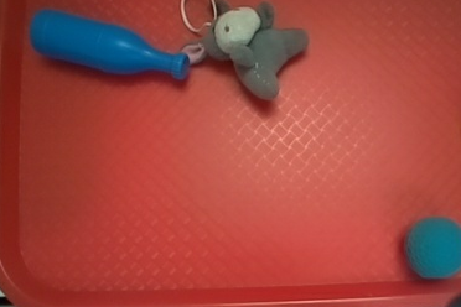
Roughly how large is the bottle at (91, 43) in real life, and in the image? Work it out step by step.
True size: about 10.8 cm
Opposite edges: (30, 28), (187, 67)
Size in the image = sqrt((187 - 30)^2 + (67 - 28)^2) = 162 px
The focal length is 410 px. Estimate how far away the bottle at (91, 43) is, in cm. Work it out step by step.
Depth = focal length * true size / size in the image = 410 * 10.8 / 162 = 27.3 cm
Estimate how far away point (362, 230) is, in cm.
27.9
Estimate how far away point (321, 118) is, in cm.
28.4
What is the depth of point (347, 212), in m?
0.280
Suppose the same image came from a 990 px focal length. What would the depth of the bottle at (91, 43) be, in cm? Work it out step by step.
Depth = focal length * true size / size in the image = 990 * 10.8 / 162 = 66.0 cm
